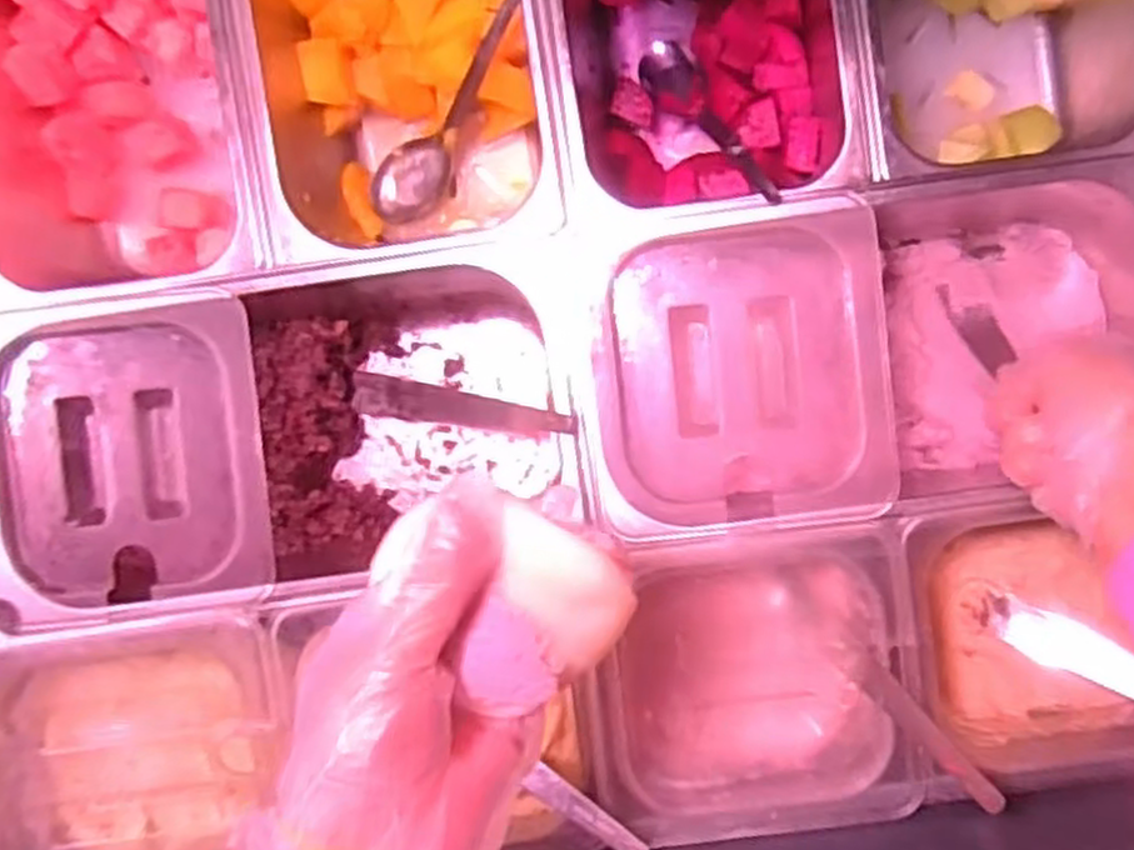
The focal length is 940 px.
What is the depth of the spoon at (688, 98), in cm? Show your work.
Edge pixels: (660, 38), (771, 204)
Real span across the line of sight: about 11.5 cm
Span in pixels = sqrt((771 - 660)^2 + (204 - 38)^2) = 200 px
Distance from the camera = focal length * real span / span in pixels = 940 * 11.5 / 200 = 54.0 cm
